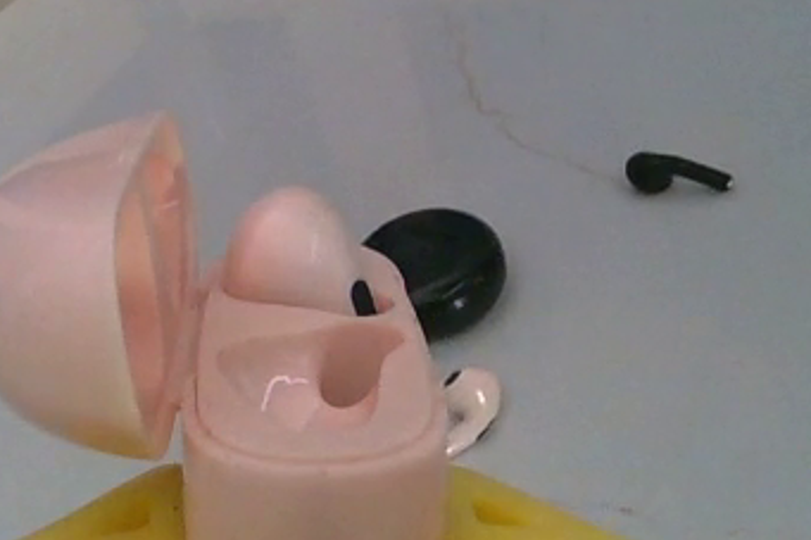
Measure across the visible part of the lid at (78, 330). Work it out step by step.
Physical size: about 2.5 cm
Edges: (71, 142), (83, 444)
Apparent size = sqrt((83 - 71)^2 + (444 - 142)^2) = 302 px
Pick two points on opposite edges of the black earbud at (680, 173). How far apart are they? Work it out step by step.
Physical size: about 3.1 cm
Edges: (626, 173), (728, 173)
Apparent size = 728 - 626 = 102 px
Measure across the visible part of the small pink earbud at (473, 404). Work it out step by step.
Physical size: about 2.1 cm
Edges: (472, 367), (475, 443)
Apparent size = sqrt((475 - 472)^2 + (443 - 367)^2) = 76 px
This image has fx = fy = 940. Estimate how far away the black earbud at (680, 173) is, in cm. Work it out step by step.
Depth = focal length * physical size / apparent size = 940 * 3.1 / 102 = 28.6 cm
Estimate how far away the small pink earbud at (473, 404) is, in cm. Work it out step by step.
Depth = focal length * physical size / apparent size = 940 * 2.1 / 76 = 26.0 cm
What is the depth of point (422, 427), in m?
0.067
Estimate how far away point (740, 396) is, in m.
0.238
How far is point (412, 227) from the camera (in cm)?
30.4
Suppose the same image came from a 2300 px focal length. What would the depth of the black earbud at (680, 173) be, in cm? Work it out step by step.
Depth = focal length * physical size / apparent size = 2300 * 3.1 / 102 = 69.9 cm
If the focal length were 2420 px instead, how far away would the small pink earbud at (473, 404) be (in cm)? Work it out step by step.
Depth = focal length * physical size / apparent size = 2420 * 2.1 / 76 = 66.9 cm
